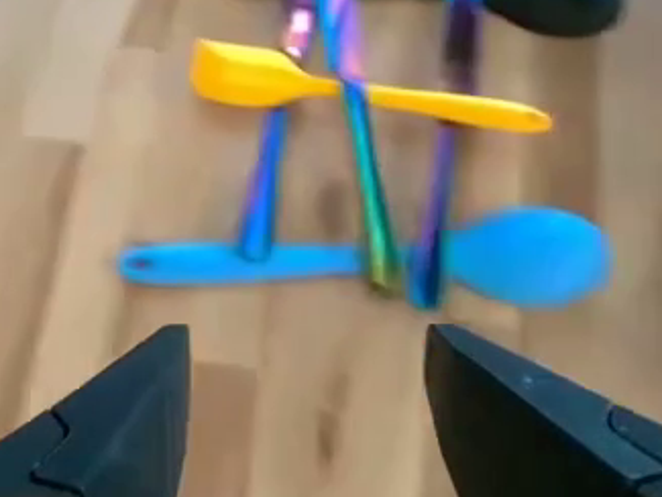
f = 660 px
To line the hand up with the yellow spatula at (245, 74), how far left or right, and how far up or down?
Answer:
1.6 cm left and 0.7 cm up, roughly.
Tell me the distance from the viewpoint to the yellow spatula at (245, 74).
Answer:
Looks like 38.7 cm.
